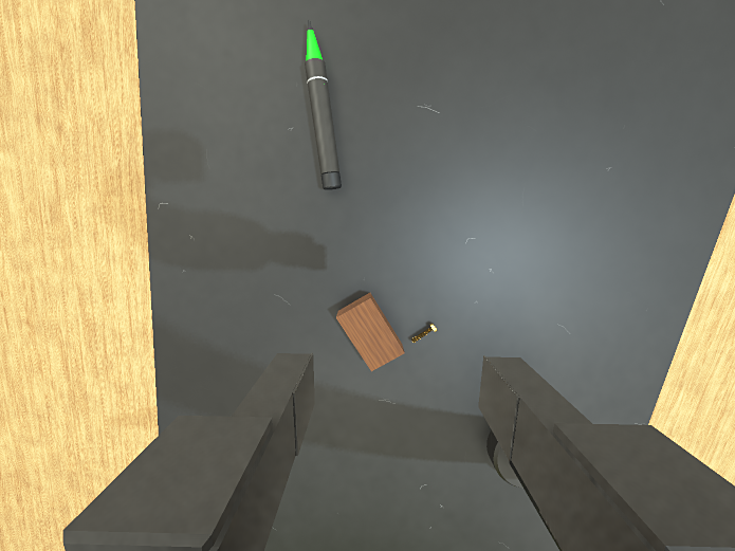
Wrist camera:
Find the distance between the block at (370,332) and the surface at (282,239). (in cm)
12.3 cm
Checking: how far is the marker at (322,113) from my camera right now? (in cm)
22.5 cm
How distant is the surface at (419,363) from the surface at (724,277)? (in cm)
147.7 cm
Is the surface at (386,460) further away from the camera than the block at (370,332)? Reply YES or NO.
YES
